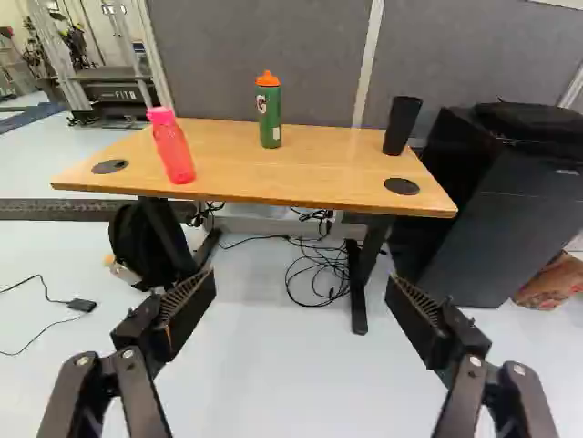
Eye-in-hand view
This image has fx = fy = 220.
**i need the depth for the green bottle at column 271, row 114
Measure in mm.**
702

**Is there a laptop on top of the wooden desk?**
No, there isn't.

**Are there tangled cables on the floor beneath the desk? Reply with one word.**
Yes

**i need the depth for the counter at column 292, row 173
Measure in mm.**
640

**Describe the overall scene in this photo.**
A wooden-topped desk with dark legs stands against grey panels, holding a pink bottle, a green bottle with an orange top and a black cup-like container. Cables lie on the pale floor under it, with a large dark cabinet-like object to the right and what looks like exercise equipment in the background at left. Two dark gripper jaws reach in from the bottom of the view.

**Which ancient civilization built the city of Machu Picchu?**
The Inca civilization built Machu Picchu.

**Let me know how far beyond the black cup at column 402, row 127 point column 520, row 299 sits along the viewing direction. Measure in mm.**
409

**Which one is closer to the lens, the pink bottle at column 174, row 151 or point column 96, row 276, in this image?**
pink bottle at column 174, row 151

